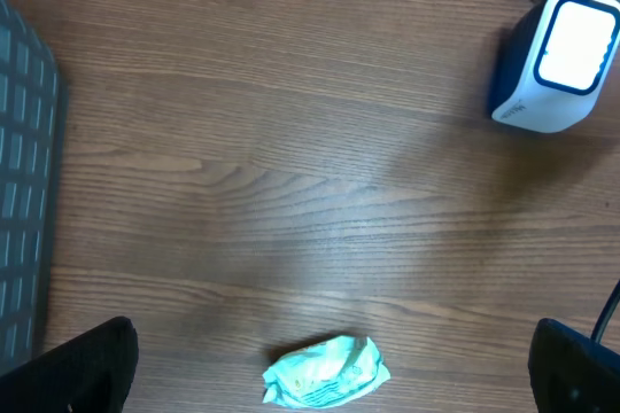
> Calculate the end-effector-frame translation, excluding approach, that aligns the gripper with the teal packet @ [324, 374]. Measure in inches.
left 0.1 inches, then down 8.7 inches
